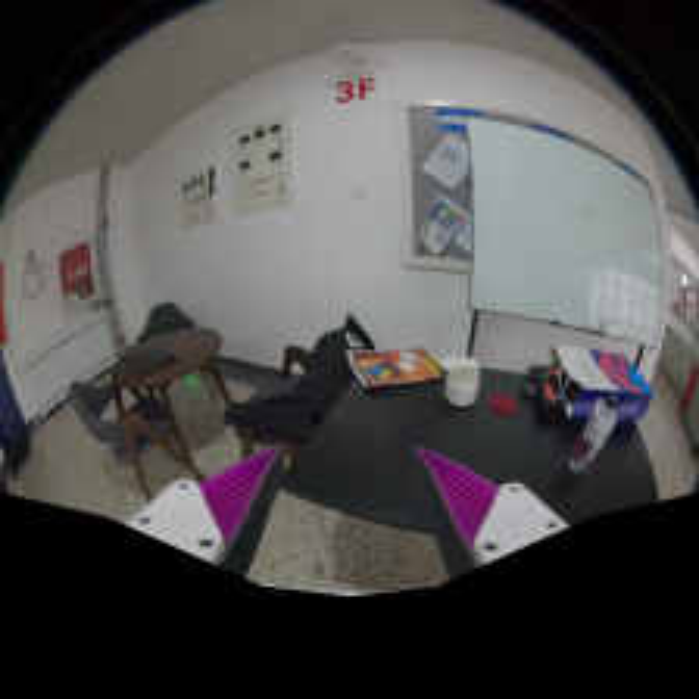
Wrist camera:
Can the camera see the whiteboard right now? Answer: yes
Estimate the camera's range to the spot at pixel (394,160). Use a full sentence. Answer: From where the picture was taken, the spot at pixel (394,160) is about 1263 mm away.
What's the length of the vector from the spot at pixel (400,444) to the spot at pixel (301,400)? Use a full sentence. Answer: From the spot at pixel (400,444) to the spot at pixel (301,400) it is 451 mm.
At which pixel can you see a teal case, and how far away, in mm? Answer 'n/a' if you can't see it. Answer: n/a
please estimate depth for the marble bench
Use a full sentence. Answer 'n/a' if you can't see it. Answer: n/a
Could you estimate how far the colourful book located at (397,369) is from the camera? Use a full sentence. Answer 'n/a' if you can't see it. Answer: The colourful book located at (397,369) sits 833 mm from the camera.
